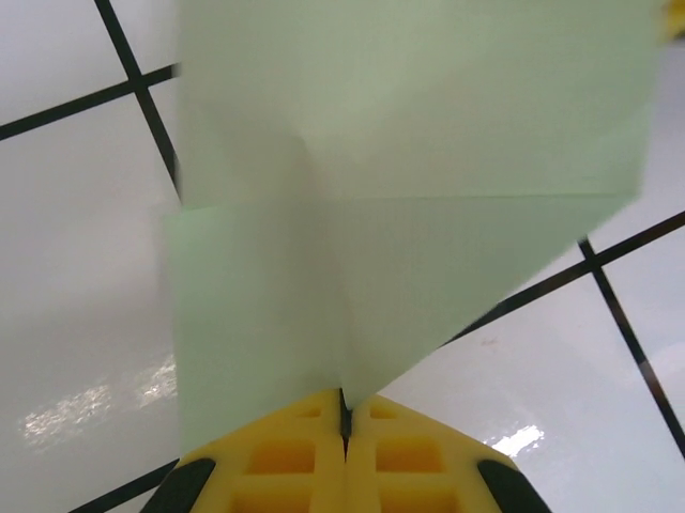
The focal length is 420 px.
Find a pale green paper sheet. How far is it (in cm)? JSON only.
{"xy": [393, 157], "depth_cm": 12.1}
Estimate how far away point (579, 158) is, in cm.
12.8
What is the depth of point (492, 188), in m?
0.124
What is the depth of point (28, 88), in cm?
11.5
